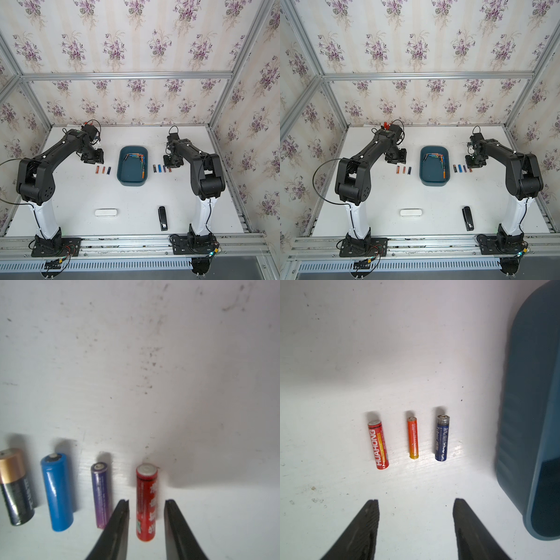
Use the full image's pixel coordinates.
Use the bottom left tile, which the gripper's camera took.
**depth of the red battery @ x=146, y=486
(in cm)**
About 9.2 cm

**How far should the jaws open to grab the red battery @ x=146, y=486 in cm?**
About 1.3 cm

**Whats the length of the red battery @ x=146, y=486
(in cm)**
About 5.0 cm

